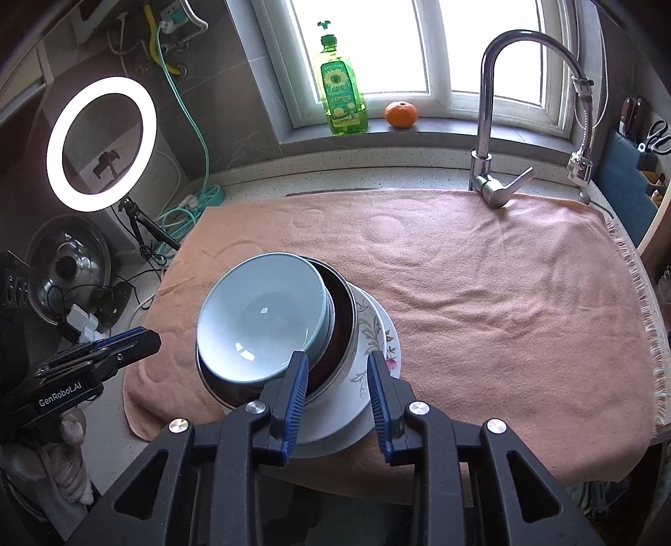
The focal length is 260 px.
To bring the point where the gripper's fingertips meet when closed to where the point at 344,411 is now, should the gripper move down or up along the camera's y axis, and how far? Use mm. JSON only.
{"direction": "down", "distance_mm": 62}

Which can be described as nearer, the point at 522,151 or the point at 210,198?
the point at 522,151

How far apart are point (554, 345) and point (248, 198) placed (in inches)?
26.65

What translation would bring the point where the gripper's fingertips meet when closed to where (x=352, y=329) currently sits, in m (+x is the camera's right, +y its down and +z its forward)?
(0.009, -0.010, 0.049)

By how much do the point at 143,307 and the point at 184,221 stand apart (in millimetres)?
252

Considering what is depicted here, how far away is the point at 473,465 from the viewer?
60 mm

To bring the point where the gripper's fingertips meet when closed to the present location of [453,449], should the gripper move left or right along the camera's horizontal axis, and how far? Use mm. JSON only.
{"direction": "right", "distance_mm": 31}

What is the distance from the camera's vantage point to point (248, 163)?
2.017 ft

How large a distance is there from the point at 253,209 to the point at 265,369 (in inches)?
15.75

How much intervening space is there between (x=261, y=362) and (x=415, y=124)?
1.921 feet

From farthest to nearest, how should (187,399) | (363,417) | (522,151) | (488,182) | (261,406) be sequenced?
1. (522,151)
2. (488,182)
3. (187,399)
4. (363,417)
5. (261,406)

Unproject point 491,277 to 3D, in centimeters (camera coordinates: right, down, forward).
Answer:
(19.9, -1.7, 29.0)

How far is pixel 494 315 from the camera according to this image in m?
0.260

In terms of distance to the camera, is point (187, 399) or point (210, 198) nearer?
point (187, 399)

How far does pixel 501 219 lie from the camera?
33.6cm

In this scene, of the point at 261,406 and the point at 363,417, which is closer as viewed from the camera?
the point at 261,406

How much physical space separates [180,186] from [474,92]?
90.0 centimetres

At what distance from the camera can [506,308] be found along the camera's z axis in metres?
0.260

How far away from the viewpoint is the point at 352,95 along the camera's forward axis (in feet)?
1.392

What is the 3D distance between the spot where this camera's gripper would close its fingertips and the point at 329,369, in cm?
3.8

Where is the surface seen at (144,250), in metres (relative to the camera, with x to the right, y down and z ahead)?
(-0.428, -0.091, 0.454)

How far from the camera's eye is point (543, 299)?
25.1 cm

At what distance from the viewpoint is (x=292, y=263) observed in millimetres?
202

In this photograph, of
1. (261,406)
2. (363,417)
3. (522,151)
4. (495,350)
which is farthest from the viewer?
(522,151)

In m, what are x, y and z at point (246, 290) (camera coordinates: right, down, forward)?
(-0.077, -0.001, 0.211)

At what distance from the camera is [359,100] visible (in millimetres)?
437

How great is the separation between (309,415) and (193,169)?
0.786m
